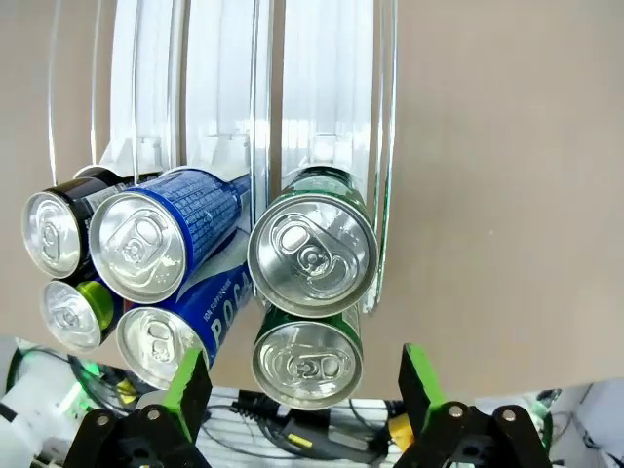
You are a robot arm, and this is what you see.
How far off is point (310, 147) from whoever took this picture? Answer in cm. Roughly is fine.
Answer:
25 centimetres
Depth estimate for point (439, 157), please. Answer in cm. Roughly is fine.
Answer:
25 centimetres
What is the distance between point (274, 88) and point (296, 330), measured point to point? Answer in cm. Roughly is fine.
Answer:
18 centimetres
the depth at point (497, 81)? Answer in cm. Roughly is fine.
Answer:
23 centimetres
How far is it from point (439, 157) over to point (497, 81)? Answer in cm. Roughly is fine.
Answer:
8 centimetres
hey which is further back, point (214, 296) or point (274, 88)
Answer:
point (274, 88)
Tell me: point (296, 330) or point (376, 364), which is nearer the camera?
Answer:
point (296, 330)
